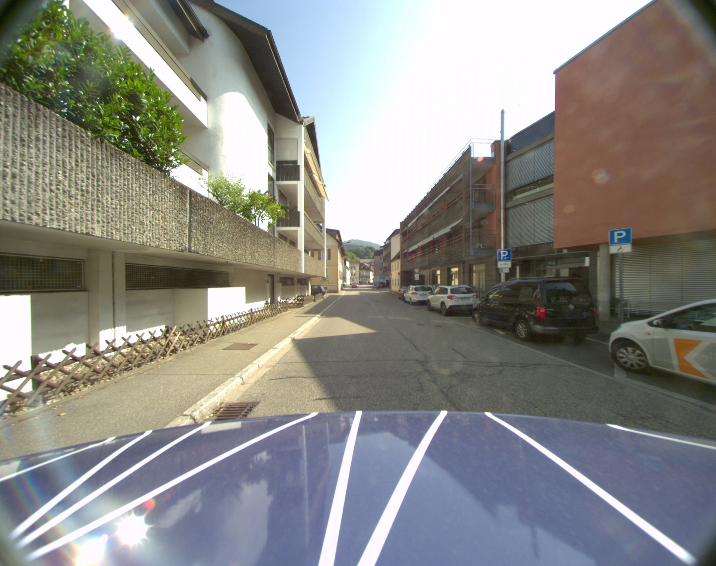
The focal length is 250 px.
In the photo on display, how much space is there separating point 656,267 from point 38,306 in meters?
17.7

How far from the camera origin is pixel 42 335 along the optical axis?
4063 millimetres

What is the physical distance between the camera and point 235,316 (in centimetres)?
856

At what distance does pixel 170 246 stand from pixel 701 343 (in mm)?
8563

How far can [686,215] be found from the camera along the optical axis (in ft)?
24.3

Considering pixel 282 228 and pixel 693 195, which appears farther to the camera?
pixel 282 228

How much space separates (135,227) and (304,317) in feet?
28.6

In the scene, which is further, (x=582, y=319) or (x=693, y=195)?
(x=693, y=195)

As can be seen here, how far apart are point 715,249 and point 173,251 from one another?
52.3ft

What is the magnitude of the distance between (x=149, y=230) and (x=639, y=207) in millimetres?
13532

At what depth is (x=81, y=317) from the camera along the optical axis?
4739 millimetres

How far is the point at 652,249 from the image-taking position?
32.4ft

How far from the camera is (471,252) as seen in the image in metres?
16.0

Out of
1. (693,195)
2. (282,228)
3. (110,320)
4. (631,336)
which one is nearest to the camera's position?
(631,336)

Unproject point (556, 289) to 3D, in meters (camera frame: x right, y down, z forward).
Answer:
(5.27, 0.11, 6.72)

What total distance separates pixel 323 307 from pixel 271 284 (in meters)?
3.83

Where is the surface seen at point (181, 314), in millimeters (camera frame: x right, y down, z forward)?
(-4884, 775, 6913)

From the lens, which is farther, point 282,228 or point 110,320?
point 282,228

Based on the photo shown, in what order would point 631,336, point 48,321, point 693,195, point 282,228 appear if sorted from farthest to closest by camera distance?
point 282,228
point 693,195
point 631,336
point 48,321

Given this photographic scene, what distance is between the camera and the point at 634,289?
10363mm

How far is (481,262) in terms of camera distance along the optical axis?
700 inches

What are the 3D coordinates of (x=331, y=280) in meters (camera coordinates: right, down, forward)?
(-4.52, -0.90, 40.00)

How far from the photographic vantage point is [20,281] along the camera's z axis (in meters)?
4.58
